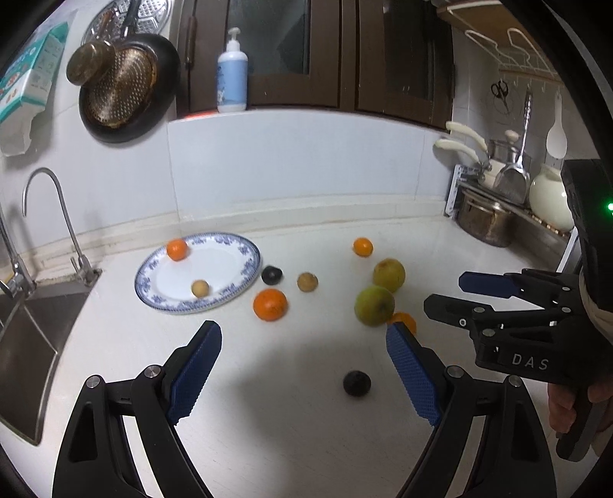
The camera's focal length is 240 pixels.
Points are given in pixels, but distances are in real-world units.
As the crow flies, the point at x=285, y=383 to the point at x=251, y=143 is 0.41 m.
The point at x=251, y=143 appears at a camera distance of 0.41 m.
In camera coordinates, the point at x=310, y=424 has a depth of 0.18 m.
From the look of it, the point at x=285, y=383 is 0.21 m from the camera.
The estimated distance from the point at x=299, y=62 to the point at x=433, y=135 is 0.39 m.
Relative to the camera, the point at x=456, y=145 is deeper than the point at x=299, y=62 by 0.07 m.
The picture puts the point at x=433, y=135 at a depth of 0.49 m.
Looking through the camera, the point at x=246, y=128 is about 0.39 m away.
